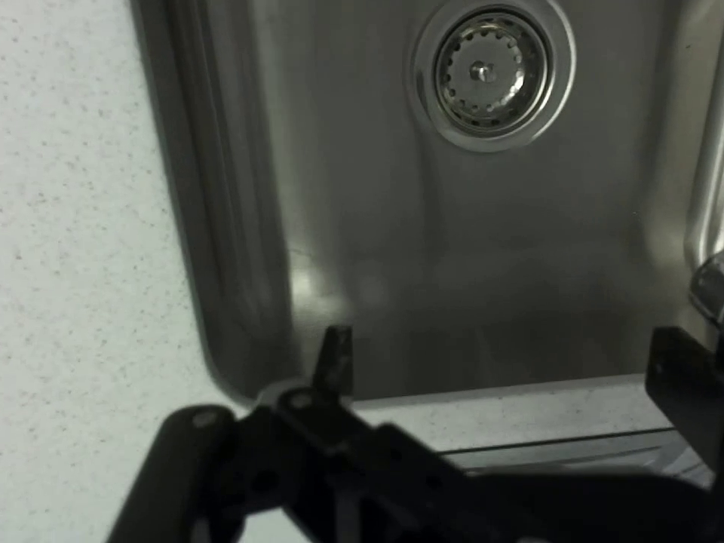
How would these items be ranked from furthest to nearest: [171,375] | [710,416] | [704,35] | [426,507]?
[704,35]
[171,375]
[710,416]
[426,507]

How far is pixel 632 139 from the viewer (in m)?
0.400

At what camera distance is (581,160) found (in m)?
0.406

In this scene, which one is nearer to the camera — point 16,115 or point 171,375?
point 16,115

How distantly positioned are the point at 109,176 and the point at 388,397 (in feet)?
0.615

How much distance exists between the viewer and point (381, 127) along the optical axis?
1.295ft

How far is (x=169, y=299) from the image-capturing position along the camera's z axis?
0.920ft

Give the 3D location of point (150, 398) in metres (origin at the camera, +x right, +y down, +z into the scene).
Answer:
(-0.113, 0.068, 0.304)

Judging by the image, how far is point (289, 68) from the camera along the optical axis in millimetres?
374

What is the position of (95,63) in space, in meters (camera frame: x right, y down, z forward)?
(-0.107, -0.084, 0.230)

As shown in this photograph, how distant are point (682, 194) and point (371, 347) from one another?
266 mm

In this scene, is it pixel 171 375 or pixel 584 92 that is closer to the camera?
pixel 171 375

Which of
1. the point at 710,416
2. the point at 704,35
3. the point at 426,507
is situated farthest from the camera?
the point at 704,35

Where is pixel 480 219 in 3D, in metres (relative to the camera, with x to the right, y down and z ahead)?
(0.091, -0.040, 0.421)

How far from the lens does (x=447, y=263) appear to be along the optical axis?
0.432 meters

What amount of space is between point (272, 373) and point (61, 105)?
0.666 ft

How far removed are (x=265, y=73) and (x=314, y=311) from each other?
179 millimetres

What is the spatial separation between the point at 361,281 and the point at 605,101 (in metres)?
0.223

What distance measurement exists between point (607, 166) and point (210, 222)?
292mm

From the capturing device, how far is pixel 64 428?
1.015 ft

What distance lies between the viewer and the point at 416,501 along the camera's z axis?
8.1 cm

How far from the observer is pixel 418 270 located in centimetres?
43.3
